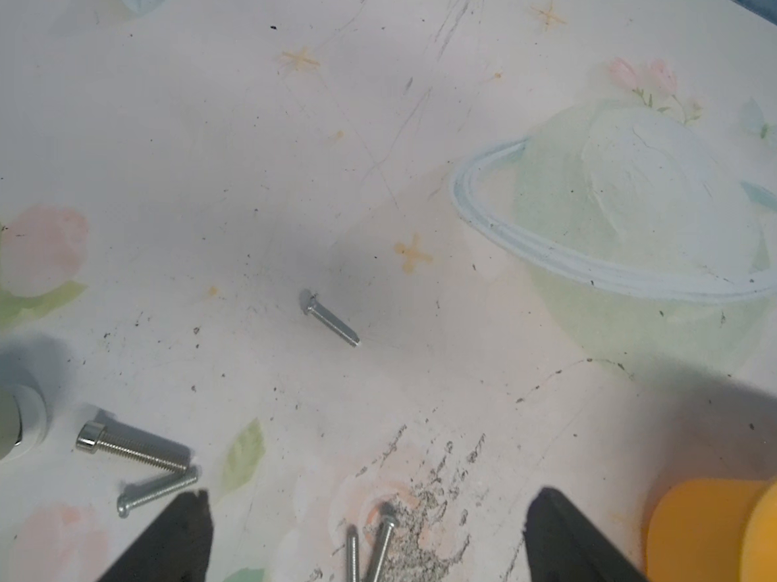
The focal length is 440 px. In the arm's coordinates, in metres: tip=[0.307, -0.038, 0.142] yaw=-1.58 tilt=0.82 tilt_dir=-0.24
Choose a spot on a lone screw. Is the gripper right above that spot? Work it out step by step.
Lone screw: at (329, 317)
Spot straight below the gripper: (302, 443)
Error right in the image ≈ 0.011 m
Error up in the image ≈ 0.057 m
Image right, in the arm's axes = (cos(yaw), sin(yaw)) = (cos(-1.58), sin(-1.58)) = (-0.009, -1.000)
Image up, in the arm's axes = (-sin(yaw), cos(yaw)) = (1.000, -0.009)
Move = error right × image right + error up × image up = 0.011 × (-0.009, -1.000) + 0.057 × (1.000, -0.009) = (0.057, -0.012) m
New position = tip + move = (0.307, -0.038) + (0.057, -0.012) = (0.364, -0.050) m
Distance to move = √(0.057² + (-0.012)²) = 0.058 m
Lined up (within 0.02 m)? 0.058 ≥ 0.02, so no
